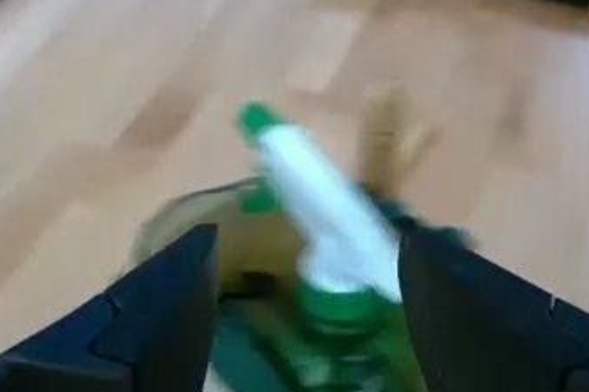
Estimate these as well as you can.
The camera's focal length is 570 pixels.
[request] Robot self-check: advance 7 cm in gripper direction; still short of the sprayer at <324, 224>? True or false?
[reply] True.
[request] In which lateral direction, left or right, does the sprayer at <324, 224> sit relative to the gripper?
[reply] Right.
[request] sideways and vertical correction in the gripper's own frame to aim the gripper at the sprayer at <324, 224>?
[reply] 1.5 cm right, 4.3 cm down.
